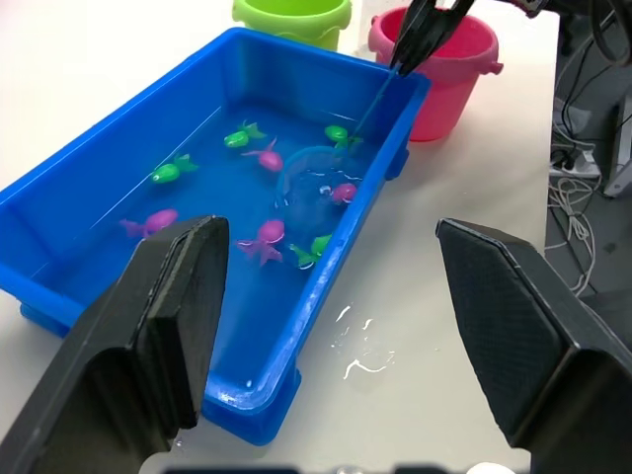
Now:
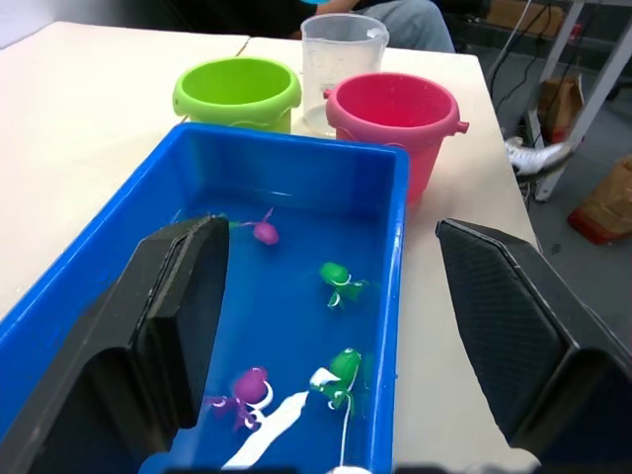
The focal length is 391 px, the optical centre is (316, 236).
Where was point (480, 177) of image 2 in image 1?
[516, 131]
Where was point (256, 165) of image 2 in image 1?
[293, 76]
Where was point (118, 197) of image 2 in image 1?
[166, 81]
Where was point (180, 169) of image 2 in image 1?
[226, 72]
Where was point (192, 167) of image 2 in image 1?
[237, 72]
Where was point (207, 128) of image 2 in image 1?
[255, 35]
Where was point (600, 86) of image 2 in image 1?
out of view
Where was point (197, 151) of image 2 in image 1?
[244, 57]
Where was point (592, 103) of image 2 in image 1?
out of view
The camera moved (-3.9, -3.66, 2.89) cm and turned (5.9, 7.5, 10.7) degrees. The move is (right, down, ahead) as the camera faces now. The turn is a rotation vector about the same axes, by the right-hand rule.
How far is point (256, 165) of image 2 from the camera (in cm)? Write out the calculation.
In image 1: (293, 76)
Lens distortion: small
With the camera's turn undone = (293, 76) rotated by (-5.9, -7.5, -10.7) degrees = (217, 130)
Disparity in x = 217 - 256 = -39 px
Pixels from centre = 217 - 316 = -99 px
Depth = (focal length * move right - pixels from centre * move ahead) / disparity = (391 * (-3.9) - (-99) * 2.89) / (-39) = (-1524.9 - (-286.11)) / (-39) = -1238.79 / (-39) = 31.8 cm
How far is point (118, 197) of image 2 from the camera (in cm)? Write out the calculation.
In image 1: (166, 81)
Lens distortion: small
With the camera's turn undone = (166, 81) rotated by (-5.9, -7.5, -10.7) degrees = (86, 153)
Disparity in y = 153 - 197 = -44 px
Pixels from centre = 153 - 236 = -83 px
Depth = (focal length * move down - pixels from centre * move ahead) / disparity = (391 * (-3.66) - (-83) * 2.89) / (-44) = (-1431.06 - (-239.87)) / (-44) = -1191.19 / (-44) = 27.1 cm
